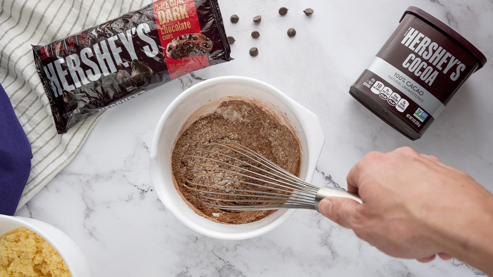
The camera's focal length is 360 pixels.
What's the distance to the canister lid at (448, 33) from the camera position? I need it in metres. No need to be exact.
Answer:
0.40 meters
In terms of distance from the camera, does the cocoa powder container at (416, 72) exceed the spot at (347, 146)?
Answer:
No
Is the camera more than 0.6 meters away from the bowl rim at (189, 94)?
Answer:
No
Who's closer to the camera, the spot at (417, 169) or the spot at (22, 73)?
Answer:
The spot at (417, 169)
